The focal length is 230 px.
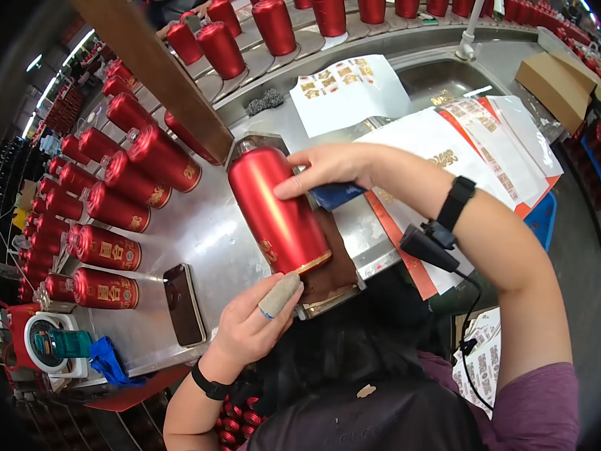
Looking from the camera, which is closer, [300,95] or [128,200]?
[128,200]

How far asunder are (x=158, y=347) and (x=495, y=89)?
105.4 centimetres

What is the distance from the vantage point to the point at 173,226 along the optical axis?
449mm

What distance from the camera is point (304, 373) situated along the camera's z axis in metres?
0.322

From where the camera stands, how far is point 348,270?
0.294 meters

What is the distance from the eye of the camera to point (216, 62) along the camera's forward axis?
45.4cm

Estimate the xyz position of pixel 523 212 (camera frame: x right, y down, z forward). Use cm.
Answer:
(40.5, -2.6, 27.3)

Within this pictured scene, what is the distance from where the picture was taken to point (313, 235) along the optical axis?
0.280 metres

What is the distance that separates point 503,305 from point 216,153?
1.360ft

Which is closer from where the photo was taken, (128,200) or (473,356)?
(128,200)

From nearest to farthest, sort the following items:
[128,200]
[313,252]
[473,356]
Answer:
[313,252] < [128,200] < [473,356]

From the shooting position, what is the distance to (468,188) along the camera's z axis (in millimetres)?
190

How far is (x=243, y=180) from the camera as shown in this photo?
27.9 centimetres

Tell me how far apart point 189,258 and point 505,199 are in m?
0.610

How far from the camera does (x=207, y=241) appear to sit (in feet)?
1.347

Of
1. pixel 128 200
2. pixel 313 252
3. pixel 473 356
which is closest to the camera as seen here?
pixel 313 252

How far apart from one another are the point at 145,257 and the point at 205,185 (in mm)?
226

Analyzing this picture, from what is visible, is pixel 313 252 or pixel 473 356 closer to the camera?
pixel 313 252

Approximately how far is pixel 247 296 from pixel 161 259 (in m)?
0.316

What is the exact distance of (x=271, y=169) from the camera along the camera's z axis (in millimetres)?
279

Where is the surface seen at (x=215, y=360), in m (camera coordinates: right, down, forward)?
(-0.113, 0.175, 0.250)

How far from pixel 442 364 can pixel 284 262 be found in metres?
0.354

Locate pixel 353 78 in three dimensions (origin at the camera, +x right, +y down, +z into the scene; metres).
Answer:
(0.112, -0.329, 0.430)
